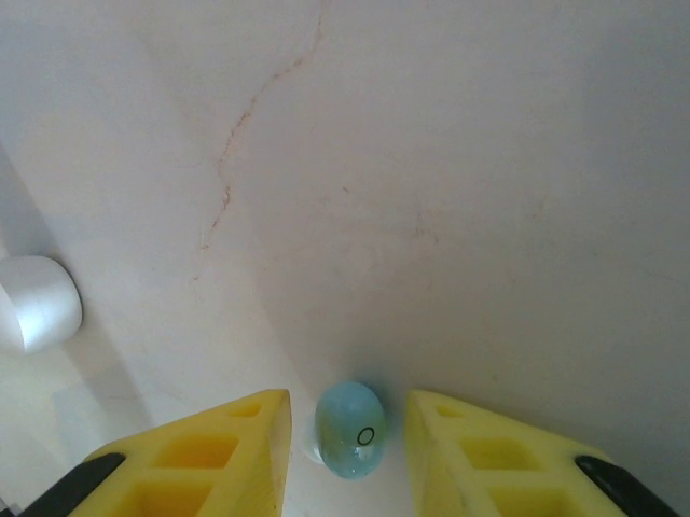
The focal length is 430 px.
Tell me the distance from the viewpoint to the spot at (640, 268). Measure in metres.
0.061 metres from the camera.

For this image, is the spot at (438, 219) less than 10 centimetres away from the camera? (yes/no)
yes

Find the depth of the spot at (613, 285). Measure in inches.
It's 2.5 inches away.

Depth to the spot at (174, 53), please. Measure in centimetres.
Depth: 10.4 centimetres.

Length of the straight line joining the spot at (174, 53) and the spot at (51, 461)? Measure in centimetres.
Just about 30.5 centimetres.

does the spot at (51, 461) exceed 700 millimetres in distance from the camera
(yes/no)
no

